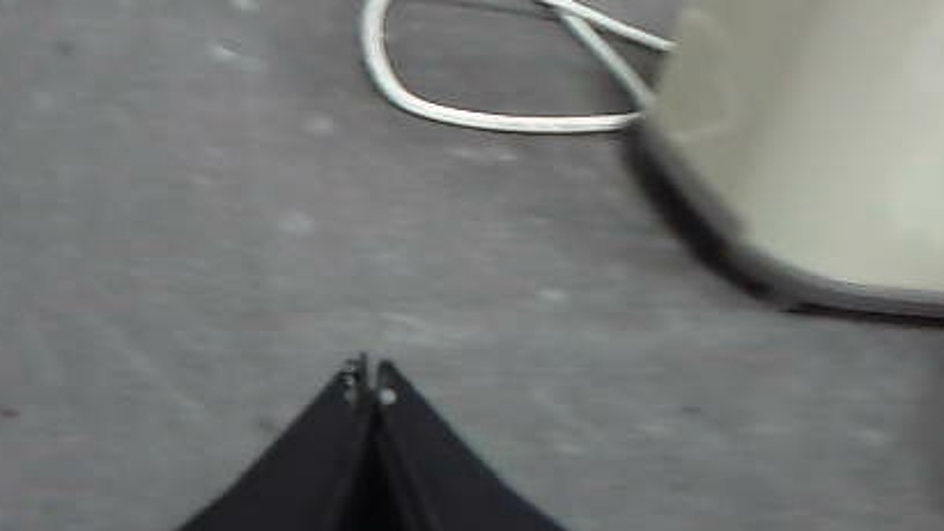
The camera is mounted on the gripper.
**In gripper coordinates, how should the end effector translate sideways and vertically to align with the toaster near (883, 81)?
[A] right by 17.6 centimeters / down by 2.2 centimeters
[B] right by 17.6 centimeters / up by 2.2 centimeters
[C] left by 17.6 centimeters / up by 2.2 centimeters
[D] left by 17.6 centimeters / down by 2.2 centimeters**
[A] right by 17.6 centimeters / down by 2.2 centimeters

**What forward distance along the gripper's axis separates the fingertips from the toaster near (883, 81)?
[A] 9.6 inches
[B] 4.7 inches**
[A] 9.6 inches

